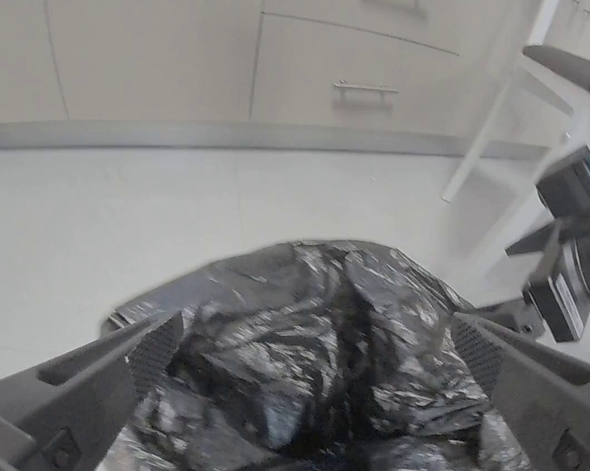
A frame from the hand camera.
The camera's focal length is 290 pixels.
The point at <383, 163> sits 75.5 centimetres from the camera.
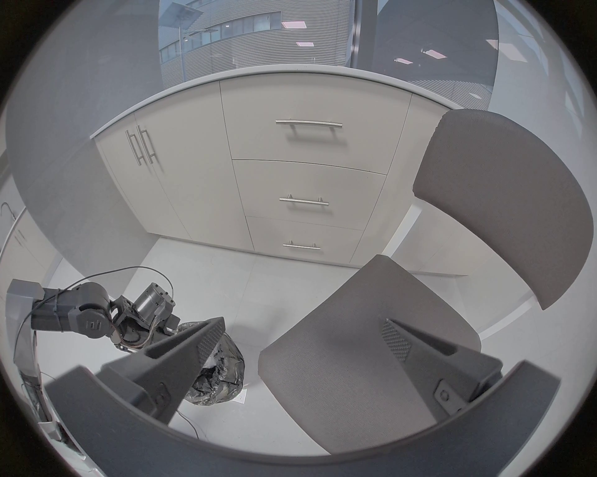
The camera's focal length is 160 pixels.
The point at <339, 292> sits 30.7 centimetres from the camera.
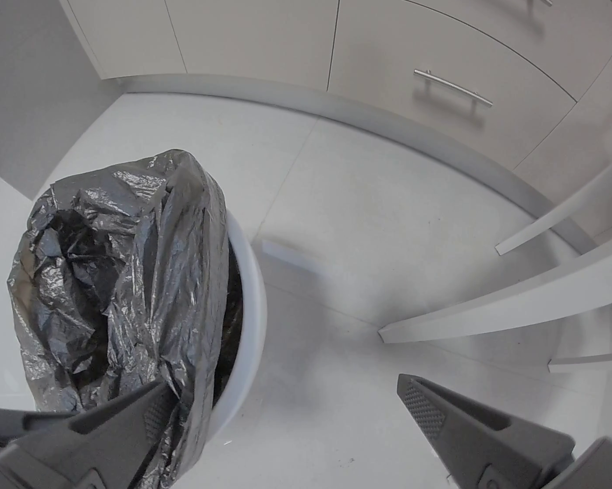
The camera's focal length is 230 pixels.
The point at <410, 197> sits 48.9 centimetres from the camera.
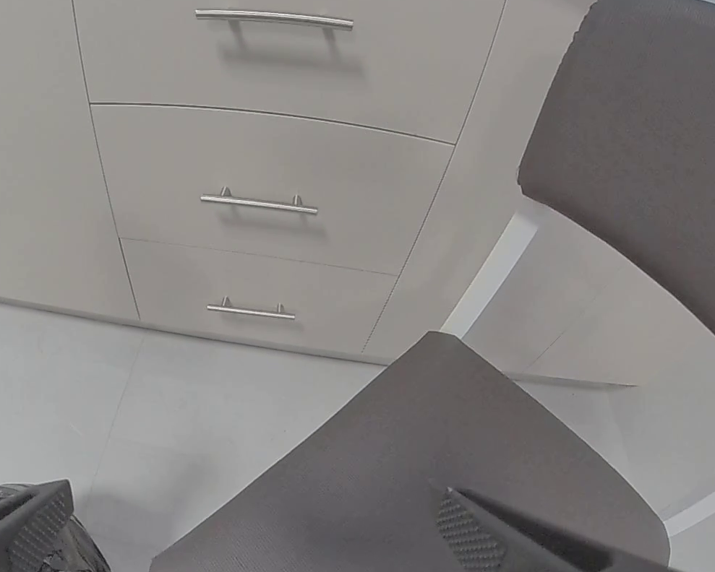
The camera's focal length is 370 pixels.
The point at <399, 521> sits 25.2 centimetres from the camera.
